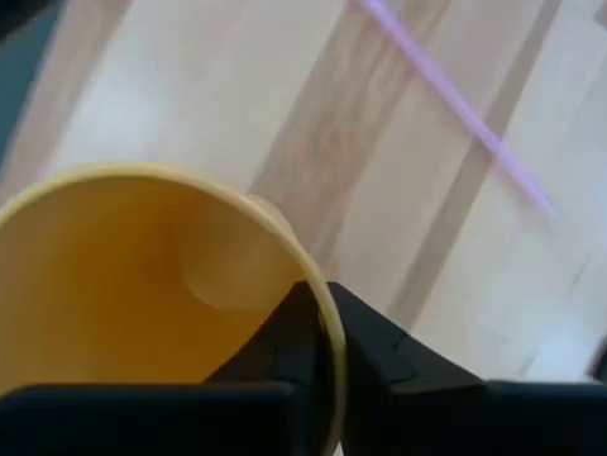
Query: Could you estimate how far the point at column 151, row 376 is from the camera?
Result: 12 centimetres
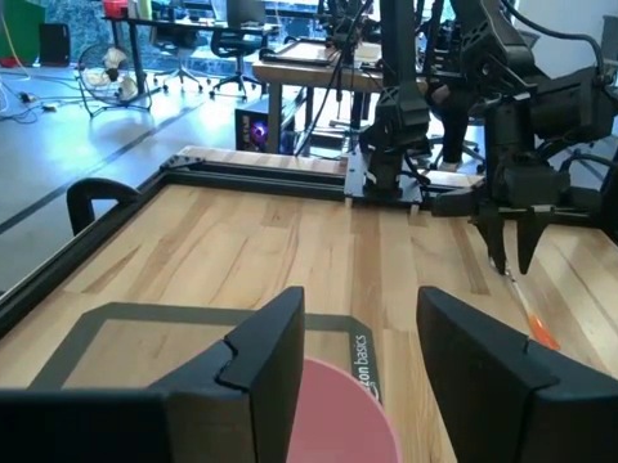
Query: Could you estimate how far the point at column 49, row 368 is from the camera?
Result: 37 centimetres
